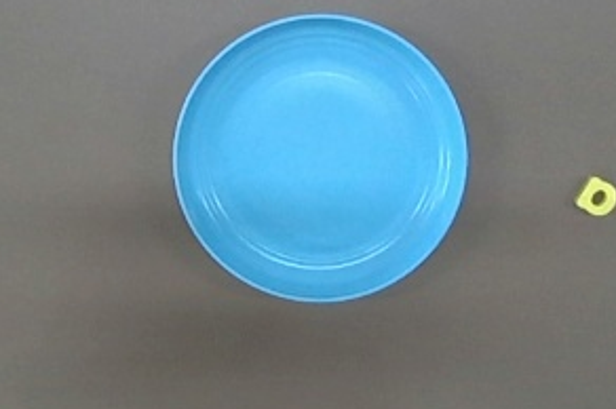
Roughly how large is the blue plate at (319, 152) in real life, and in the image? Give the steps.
Physical size ~ 19.6 cm
Edges: (174, 158), (467, 158)
Size in pixels = 467 - 174 = 293 px
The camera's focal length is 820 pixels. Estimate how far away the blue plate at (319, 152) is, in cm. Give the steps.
Depth = focal length * physical size / size in pixels = 820 * 19.6 / 293 = 54.9 cm
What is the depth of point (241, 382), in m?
0.609
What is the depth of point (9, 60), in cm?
56.7
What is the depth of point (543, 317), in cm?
59.4
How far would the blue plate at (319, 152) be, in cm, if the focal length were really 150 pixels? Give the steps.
Depth = focal length * physical size / size in pixels = 150 * 19.6 / 293 = 10.0 cm
